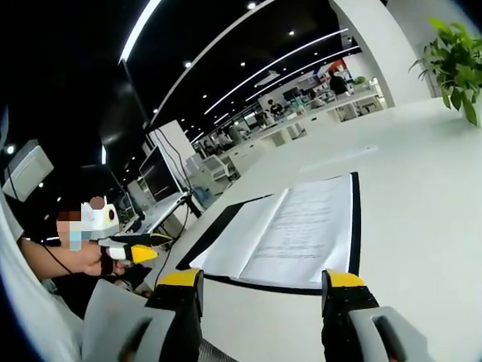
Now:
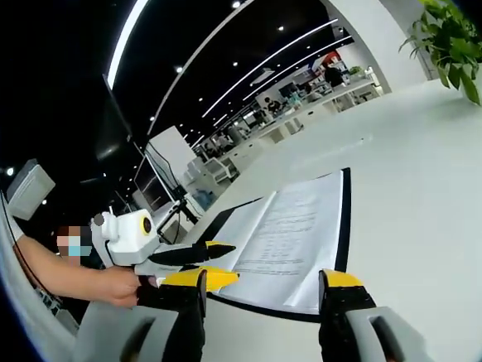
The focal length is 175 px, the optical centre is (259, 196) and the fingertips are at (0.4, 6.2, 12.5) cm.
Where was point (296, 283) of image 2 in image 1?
[319, 264]
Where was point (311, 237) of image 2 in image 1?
[329, 227]
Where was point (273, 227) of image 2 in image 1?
[290, 219]
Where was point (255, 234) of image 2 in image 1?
[272, 225]
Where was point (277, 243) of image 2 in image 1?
[296, 232]
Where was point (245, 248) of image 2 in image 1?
[263, 237]
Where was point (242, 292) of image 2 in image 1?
[264, 274]
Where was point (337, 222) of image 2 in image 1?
[349, 218]
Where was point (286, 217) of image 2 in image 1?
[303, 211]
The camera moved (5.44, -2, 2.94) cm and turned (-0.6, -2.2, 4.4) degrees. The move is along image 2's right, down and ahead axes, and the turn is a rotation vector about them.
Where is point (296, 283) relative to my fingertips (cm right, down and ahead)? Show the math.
In image 1: (319, 264)
Lens distortion: too large to triangulate
Estimated depth ≈ 19.0 cm
Right of the camera ≈ 4.5 cm
Down from the camera ≈ 10.4 cm
From the fingertips = (right, down, depth) − fingertips = (4.5, 10.4, 19.0) − (0.4, 6.2, 12.5) = (4.1, 4.2, 6.5) cm
Between the fingers? no
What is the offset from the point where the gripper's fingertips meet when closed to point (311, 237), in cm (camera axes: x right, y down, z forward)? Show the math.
In image 1: (329, 227)
Lens distortion: too large to triangulate
Estimated depth ≈ 24.6 cm
Right of the camera ≈ 7.8 cm
Down from the camera ≈ 6.0 cm
From the fingertips = (right, down, depth) − fingertips = (7.8, 6.0, 24.6) − (0.4, 6.2, 12.5) = (7.4, -0.2, 12.1) cm
Between the fingers? no
